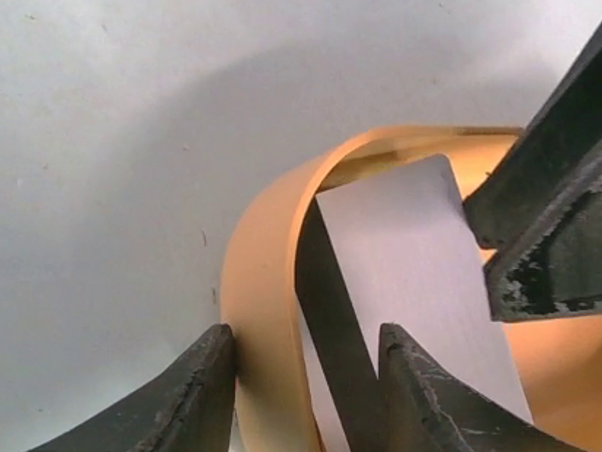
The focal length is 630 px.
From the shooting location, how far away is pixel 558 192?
0.121 metres

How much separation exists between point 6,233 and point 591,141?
13.5 centimetres

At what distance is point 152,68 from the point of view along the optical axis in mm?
166

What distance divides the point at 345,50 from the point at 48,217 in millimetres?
105

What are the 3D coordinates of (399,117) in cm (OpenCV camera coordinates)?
(3.3, -3.5, 20.8)

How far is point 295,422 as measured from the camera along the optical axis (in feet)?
0.431

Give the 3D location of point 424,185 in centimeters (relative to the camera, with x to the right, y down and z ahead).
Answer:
(3.1, -1.0, 16.0)

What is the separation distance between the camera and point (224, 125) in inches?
6.84

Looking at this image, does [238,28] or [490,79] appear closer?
[238,28]

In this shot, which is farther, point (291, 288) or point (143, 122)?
point (143, 122)

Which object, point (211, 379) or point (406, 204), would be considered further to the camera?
point (406, 204)

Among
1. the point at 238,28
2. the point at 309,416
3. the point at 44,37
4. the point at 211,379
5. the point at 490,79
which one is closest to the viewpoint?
the point at 211,379

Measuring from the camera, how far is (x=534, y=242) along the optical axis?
0.396 ft

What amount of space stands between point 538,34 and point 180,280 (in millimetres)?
184

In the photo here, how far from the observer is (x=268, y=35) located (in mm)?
186

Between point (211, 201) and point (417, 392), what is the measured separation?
0.088 m

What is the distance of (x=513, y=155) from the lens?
150mm

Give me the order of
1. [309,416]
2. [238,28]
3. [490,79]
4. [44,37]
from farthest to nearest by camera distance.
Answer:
1. [490,79]
2. [238,28]
3. [44,37]
4. [309,416]

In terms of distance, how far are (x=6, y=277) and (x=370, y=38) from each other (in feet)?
0.434

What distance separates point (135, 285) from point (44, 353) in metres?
0.026

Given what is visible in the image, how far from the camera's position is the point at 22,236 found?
0.142 m

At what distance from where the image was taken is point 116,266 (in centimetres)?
15.1

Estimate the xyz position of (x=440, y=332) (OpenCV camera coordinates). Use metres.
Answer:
(0.035, 0.027, 0.157)
